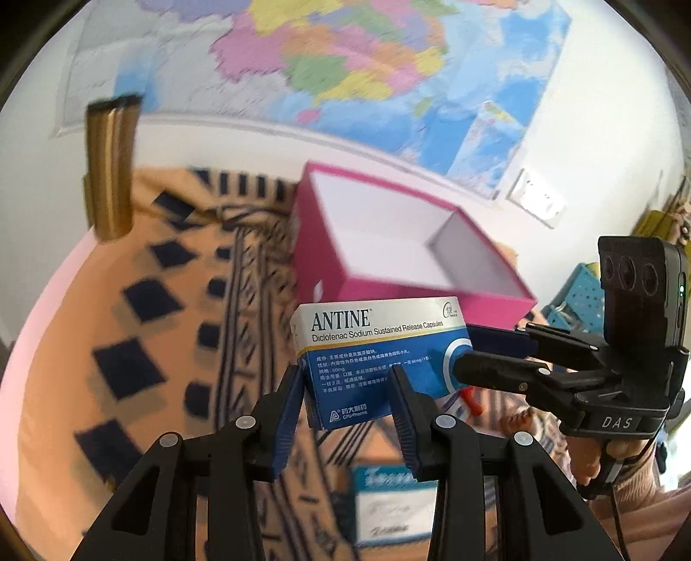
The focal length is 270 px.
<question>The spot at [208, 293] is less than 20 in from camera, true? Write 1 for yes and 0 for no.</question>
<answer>1</answer>
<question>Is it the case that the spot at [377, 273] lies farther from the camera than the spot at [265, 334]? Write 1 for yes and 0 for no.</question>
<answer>1</answer>
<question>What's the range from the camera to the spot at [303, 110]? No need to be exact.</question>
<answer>13 in</answer>
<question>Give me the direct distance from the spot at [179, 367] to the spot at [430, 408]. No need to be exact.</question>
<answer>8 in</answer>
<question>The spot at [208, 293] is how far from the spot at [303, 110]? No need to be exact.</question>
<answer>12 in</answer>
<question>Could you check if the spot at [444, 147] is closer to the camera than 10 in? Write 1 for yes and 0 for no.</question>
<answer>0</answer>
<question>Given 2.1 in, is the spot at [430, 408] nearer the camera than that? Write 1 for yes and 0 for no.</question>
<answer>0</answer>
